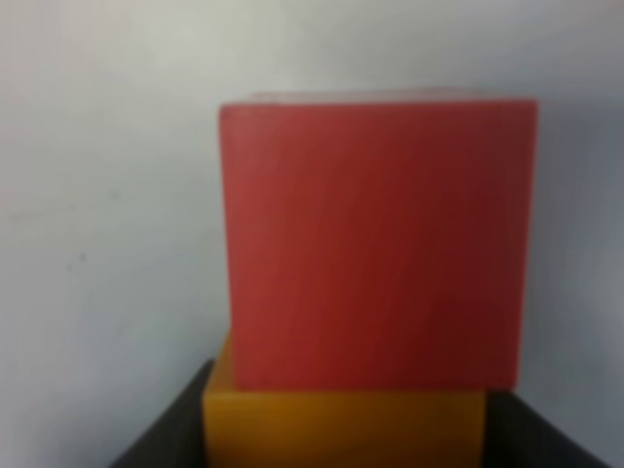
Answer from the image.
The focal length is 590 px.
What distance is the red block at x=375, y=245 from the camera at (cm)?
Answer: The red block at x=375, y=245 sits about 8.1 centimeters away.
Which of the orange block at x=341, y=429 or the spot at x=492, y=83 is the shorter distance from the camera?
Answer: It's the orange block at x=341, y=429.
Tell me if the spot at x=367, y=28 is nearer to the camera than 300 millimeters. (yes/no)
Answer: yes
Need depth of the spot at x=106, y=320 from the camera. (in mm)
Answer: Somewhere near 125 millimeters.
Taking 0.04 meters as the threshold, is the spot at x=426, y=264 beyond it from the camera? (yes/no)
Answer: yes
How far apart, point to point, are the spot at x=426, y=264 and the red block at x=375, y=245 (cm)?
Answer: Roughly 0.8 centimeters.
